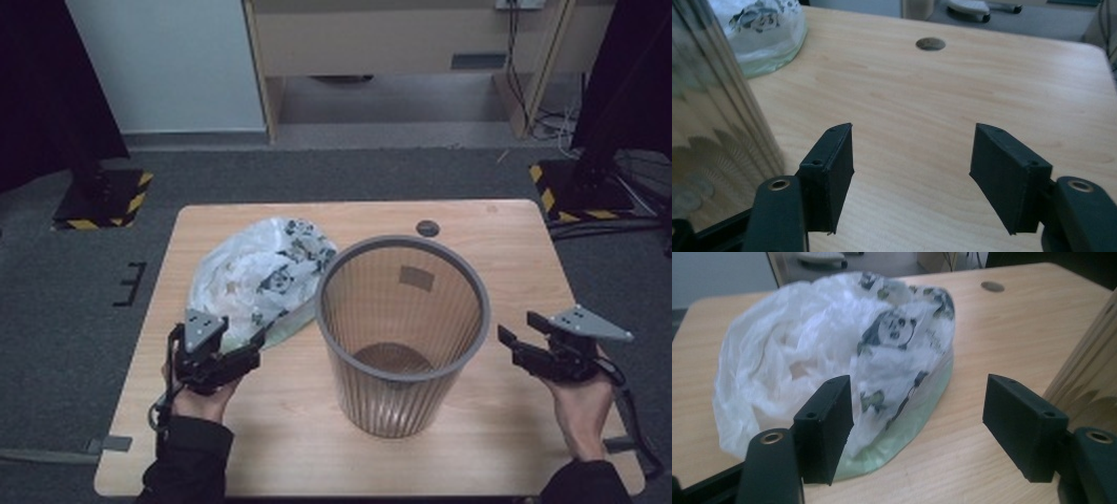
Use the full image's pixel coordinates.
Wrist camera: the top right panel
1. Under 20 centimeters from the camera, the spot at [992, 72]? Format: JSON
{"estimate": false}
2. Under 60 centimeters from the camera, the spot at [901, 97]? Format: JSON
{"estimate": true}
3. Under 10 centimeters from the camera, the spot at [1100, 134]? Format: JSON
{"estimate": false}
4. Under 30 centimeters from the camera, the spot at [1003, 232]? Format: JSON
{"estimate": true}
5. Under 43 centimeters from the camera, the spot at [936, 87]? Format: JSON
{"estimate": true}
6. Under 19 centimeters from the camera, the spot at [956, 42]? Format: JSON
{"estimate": false}
